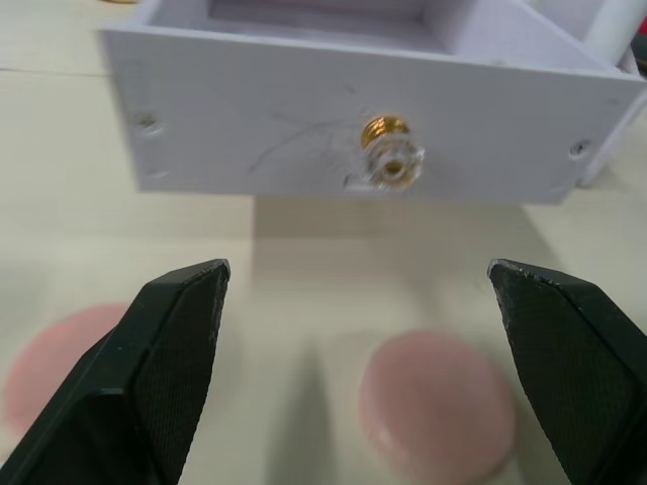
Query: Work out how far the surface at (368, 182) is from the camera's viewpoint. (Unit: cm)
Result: 13.0 centimeters
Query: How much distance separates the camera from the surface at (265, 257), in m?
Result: 0.194 meters
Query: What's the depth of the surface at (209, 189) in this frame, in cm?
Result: 12.9 centimeters
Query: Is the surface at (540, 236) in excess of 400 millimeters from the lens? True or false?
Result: False
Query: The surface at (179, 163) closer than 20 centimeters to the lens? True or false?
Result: True
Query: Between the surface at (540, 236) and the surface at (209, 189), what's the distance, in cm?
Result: 19.1 centimeters
